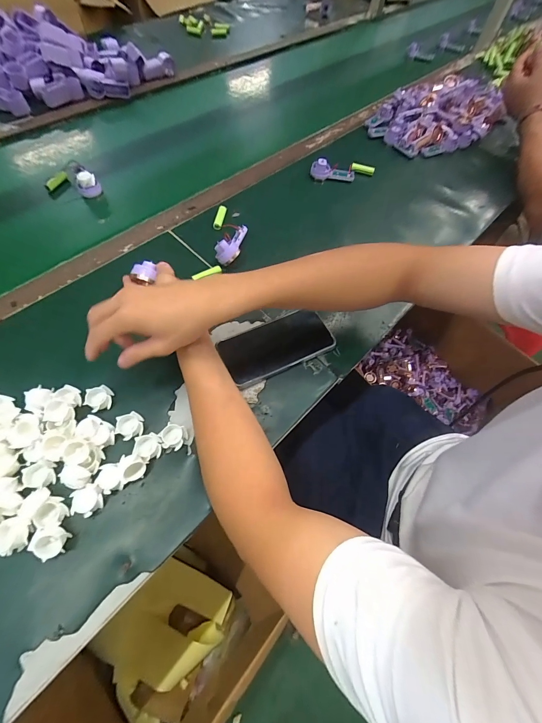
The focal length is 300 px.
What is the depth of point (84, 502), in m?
0.325
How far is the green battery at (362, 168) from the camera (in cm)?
67.5
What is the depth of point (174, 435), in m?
0.365
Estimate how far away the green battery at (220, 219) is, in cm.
55.5
